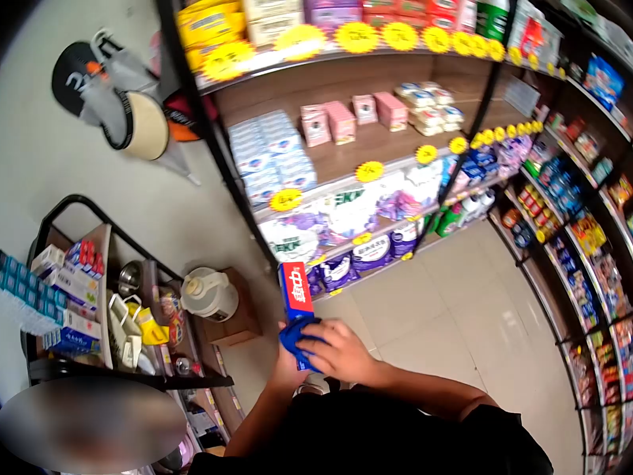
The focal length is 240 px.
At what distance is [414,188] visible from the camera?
98.6 centimetres

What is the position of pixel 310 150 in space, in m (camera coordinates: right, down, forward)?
(-0.022, -0.307, 0.822)

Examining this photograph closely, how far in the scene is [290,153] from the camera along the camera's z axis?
0.709 m

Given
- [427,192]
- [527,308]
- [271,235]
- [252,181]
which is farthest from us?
[527,308]

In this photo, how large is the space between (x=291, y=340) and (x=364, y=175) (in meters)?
0.535

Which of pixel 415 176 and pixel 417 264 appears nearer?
pixel 415 176

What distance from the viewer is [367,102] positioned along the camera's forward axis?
80.0cm

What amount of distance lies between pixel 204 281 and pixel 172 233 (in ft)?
1.029

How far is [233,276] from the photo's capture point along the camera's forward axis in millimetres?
1463

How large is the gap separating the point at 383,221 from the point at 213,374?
1.426 meters

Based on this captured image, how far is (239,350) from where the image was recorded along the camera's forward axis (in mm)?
1563

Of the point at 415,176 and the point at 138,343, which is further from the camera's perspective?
the point at 415,176

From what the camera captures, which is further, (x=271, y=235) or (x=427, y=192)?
(x=427, y=192)

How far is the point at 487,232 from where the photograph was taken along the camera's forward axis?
1.824 meters

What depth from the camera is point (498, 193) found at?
155.8 cm

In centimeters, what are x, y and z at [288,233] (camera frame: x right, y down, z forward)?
(-10.3, -1.6, 87.6)

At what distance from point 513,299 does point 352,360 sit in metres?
2.142

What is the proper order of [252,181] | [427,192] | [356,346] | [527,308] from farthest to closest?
[527,308], [427,192], [252,181], [356,346]

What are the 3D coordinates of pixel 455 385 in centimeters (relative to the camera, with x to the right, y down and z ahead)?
(25.5, 28.1, 33.7)

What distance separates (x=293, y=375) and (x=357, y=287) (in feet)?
4.290

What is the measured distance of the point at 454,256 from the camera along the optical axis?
1733 millimetres

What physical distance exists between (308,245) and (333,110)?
0.512 meters

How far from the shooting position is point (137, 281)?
40.71 inches
